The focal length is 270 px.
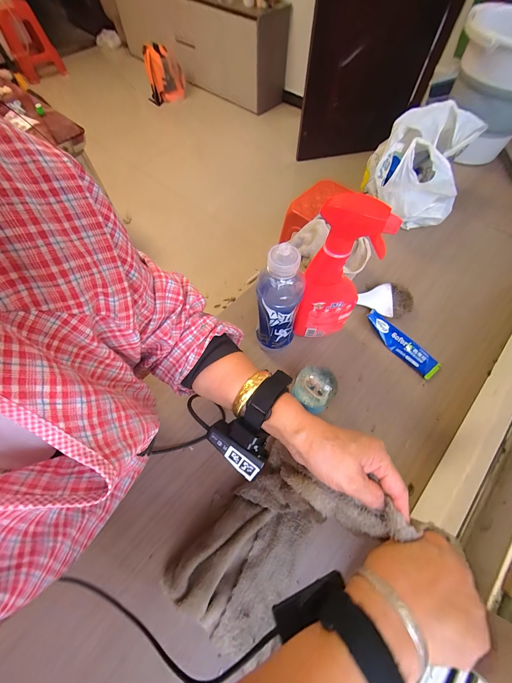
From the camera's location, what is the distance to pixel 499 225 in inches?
24.12

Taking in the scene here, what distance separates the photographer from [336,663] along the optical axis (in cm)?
17.2

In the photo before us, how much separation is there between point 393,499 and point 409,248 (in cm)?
55.7

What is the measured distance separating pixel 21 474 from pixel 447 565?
0.32 meters

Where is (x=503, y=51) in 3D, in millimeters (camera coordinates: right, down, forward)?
(500, -585, 538)

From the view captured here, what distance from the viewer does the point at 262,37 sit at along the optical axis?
73.31 inches

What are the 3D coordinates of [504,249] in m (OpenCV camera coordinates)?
(0.542, -0.200, 0.581)

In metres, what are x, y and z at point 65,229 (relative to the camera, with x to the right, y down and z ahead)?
(-0.115, -0.067, 0.161)

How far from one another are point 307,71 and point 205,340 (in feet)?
7.62

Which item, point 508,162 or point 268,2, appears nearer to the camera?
point 508,162

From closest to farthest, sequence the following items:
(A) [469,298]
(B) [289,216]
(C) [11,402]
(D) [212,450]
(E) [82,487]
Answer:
1. (C) [11,402]
2. (E) [82,487]
3. (D) [212,450]
4. (A) [469,298]
5. (B) [289,216]

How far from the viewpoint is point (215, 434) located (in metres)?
0.28

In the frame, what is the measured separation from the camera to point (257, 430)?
0.929ft

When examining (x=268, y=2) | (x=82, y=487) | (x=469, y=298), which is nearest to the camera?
(x=82, y=487)

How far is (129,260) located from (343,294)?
0.993 ft

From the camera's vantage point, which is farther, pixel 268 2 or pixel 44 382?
pixel 268 2

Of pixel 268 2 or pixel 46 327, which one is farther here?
pixel 268 2

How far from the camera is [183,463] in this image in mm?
417

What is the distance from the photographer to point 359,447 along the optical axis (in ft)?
0.81

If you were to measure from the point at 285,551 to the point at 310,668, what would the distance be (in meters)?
0.19

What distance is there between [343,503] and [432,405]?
294 millimetres

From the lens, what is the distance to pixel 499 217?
0.62 m

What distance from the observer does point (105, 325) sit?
207 millimetres
